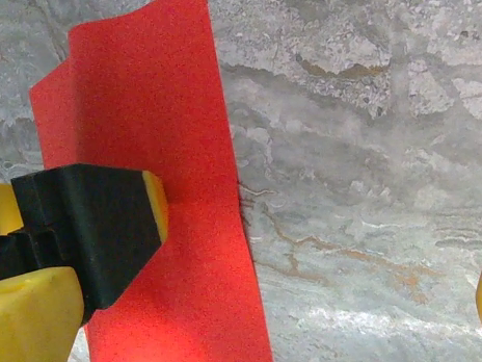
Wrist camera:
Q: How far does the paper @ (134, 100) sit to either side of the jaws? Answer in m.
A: My estimate is 0.081 metres to the left.
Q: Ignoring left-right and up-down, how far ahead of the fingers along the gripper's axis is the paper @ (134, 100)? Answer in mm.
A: 149 millimetres ahead.
